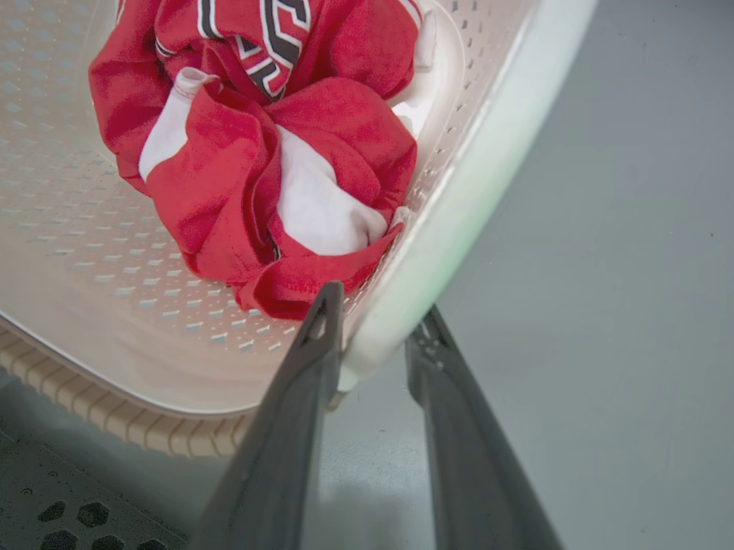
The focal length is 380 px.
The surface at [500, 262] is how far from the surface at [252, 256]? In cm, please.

27.6 cm

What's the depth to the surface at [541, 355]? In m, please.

0.380 m

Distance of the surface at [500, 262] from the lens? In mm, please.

383 mm

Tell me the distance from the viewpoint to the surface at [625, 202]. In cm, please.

37.1 cm

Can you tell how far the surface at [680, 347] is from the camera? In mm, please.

372 mm

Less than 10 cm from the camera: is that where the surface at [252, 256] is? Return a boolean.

false

